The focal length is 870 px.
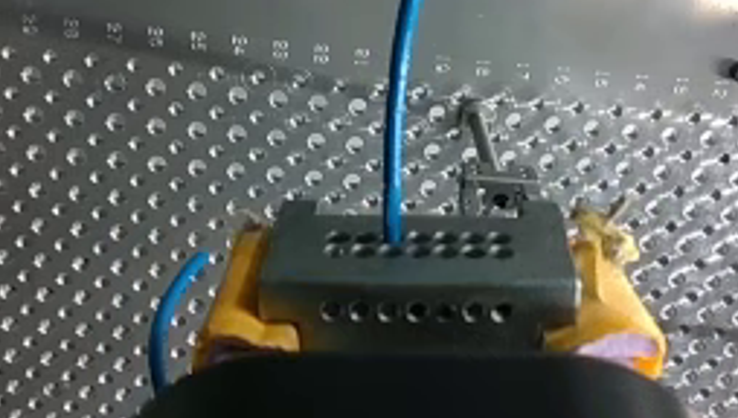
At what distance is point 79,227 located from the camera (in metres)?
0.47

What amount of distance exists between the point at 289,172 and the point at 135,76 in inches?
3.49

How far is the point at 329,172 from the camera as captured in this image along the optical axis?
1.484 ft

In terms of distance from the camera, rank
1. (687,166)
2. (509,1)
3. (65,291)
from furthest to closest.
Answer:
(65,291)
(687,166)
(509,1)

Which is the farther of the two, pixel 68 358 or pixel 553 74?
pixel 68 358

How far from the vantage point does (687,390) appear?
0.49m

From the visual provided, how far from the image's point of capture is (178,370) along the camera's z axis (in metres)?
0.50

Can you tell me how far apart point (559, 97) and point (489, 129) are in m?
0.04

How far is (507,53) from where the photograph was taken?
42.7 cm

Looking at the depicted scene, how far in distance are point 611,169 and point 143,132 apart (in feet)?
0.79

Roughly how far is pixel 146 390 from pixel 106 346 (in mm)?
34

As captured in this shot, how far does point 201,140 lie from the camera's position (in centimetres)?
44.8

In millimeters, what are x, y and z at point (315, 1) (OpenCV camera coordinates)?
(-26, -100, 420)

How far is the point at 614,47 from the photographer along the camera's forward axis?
42.4cm

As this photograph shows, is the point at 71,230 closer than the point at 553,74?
No

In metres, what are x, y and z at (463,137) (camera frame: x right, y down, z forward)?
(0.048, -0.037, 0.443)

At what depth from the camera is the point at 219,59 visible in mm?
432

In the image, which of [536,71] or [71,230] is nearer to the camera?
[536,71]

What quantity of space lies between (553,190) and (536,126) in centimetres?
3.7

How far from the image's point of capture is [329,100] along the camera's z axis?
0.44 meters

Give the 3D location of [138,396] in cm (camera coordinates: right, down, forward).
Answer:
(-13.2, 10.7, 50.7)

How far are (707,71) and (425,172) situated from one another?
15.0 cm

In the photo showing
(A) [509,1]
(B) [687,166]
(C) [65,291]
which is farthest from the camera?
(C) [65,291]
